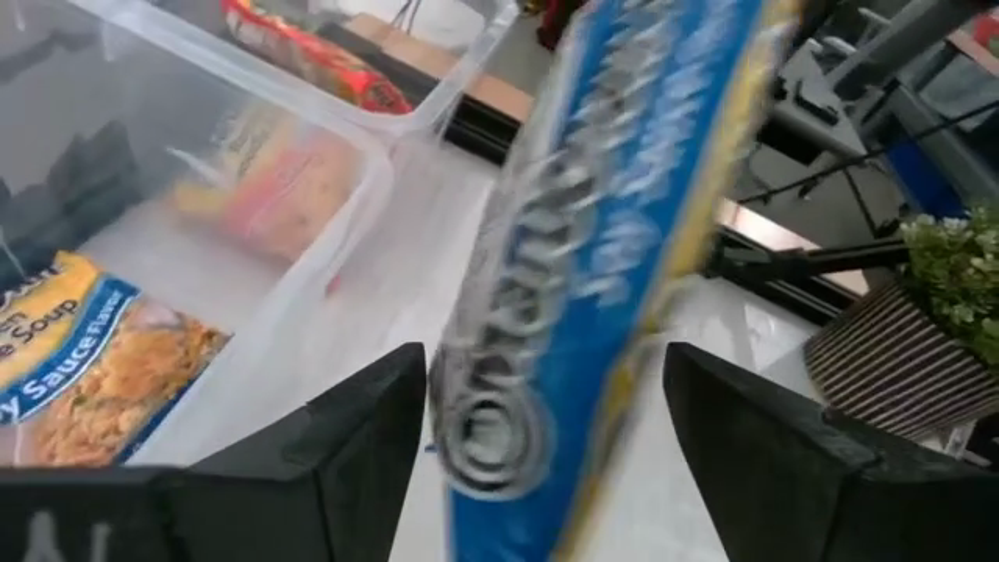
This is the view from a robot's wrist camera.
Operator: Check the wrist cam and decide if the hand goes up or down to aim at the packet at (x=629, y=149).
Robot: up
Operator: Measure how far the potted plant at (x=903, y=356) is from the gripper's fingertips.
Robot: approx. 0.442 meters
Operator: How far is the packet at (x=629, y=149) laterally from where the fingertips are?
Robot: 0.009 meters right
